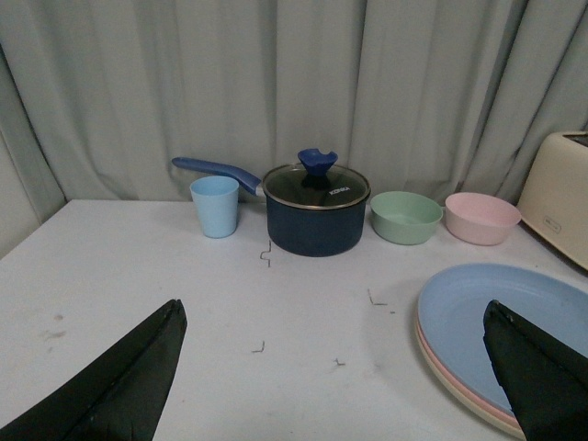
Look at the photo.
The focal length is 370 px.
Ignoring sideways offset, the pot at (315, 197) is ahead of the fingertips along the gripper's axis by 40 centimeters.
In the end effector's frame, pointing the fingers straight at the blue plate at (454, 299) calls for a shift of 19 centimeters to the right and 24 centimeters down.
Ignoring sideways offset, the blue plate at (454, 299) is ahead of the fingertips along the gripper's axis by 27 centimeters.
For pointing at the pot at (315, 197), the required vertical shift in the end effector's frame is down.
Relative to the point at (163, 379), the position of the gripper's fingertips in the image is higher.
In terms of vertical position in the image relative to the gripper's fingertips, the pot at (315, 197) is further up.
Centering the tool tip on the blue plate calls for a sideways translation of 19 centimeters to the right.
